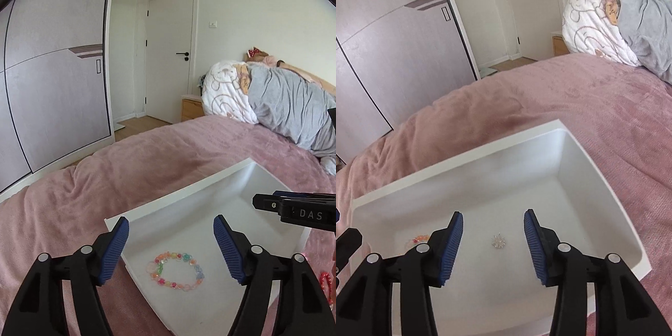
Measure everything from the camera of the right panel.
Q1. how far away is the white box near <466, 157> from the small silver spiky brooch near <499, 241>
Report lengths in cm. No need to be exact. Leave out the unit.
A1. 12

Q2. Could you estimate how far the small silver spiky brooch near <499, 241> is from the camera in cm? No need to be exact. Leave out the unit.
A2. 22

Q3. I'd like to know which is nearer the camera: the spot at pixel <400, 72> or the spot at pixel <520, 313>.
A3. spot at pixel <520, 313>

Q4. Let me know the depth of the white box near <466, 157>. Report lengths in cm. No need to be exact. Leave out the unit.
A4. 18

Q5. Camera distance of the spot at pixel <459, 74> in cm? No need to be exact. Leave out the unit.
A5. 137

